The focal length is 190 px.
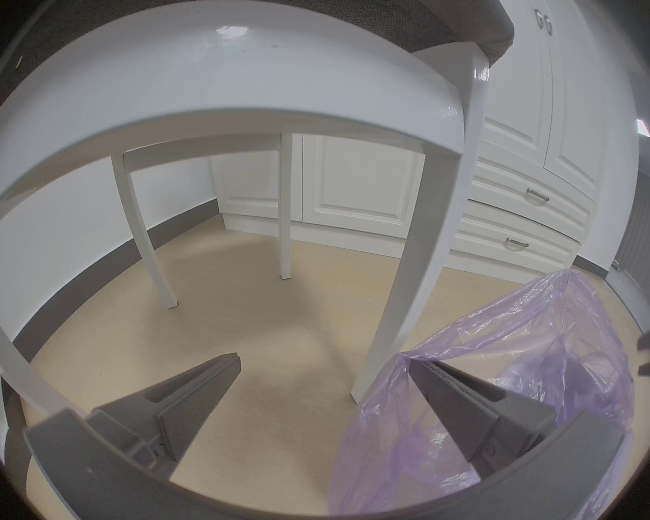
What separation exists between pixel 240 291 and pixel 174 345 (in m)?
0.216

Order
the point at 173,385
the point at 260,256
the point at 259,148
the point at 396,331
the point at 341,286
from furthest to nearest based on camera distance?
1. the point at 260,256
2. the point at 341,286
3. the point at 259,148
4. the point at 396,331
5. the point at 173,385

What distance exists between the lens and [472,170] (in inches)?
3.52

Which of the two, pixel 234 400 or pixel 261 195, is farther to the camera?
pixel 261 195

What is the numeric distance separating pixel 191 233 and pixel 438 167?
3.173 feet

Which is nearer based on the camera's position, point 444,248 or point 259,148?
point 444,248

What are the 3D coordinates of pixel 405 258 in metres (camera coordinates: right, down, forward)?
(0.060, -0.001, 0.133)

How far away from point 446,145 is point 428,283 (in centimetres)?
9.3

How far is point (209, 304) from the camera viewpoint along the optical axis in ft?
1.400

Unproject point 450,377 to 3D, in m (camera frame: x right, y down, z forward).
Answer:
(0.052, 0.048, 0.060)

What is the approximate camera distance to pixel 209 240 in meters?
0.713

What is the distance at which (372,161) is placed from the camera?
519 millimetres

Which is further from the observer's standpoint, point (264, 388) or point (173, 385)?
point (264, 388)

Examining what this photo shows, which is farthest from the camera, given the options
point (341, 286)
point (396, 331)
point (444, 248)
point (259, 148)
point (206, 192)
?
point (206, 192)

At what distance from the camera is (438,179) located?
96mm

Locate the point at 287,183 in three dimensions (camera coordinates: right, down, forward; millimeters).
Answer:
(-83, -170, 393)

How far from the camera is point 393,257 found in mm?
677

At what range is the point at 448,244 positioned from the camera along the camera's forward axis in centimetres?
11.4

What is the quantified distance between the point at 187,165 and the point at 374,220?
0.877 metres

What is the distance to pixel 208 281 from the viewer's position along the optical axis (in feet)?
1.642

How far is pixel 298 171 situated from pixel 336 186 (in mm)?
140

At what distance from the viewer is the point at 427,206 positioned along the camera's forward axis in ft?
0.352

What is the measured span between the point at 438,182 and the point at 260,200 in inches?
27.15
